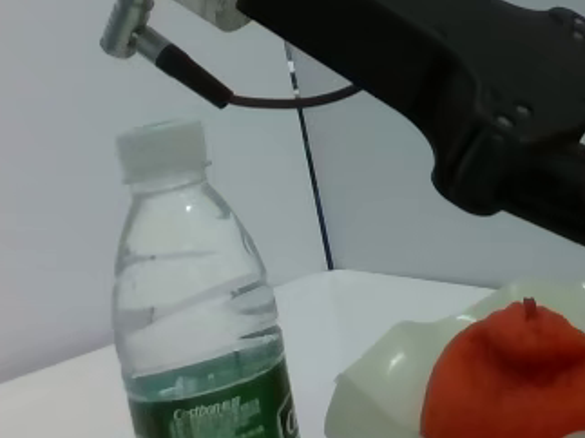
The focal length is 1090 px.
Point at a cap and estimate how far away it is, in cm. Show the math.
Location: (160, 149)
Edges: (120, 157), (204, 142)
Apparent span = √((204 - 120)² + (157 - 142)²) = 85 px
Real span ≈ 3.0 cm
Depth = focal length × real span / apparent span = 1090 × 3.0 / 85 = 38.5 cm
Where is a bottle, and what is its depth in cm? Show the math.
Location: (196, 317)
Edges: (116, 334), (274, 305)
Apparent span = √((274 - 116)² + (334 - 305)²) = 161 px
Real span ≈ 5.8 cm
Depth = focal length × real span / apparent span = 1090 × 5.8 / 161 = 39.3 cm
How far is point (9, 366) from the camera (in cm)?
78.7
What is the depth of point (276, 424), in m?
0.405
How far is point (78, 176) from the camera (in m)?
0.821
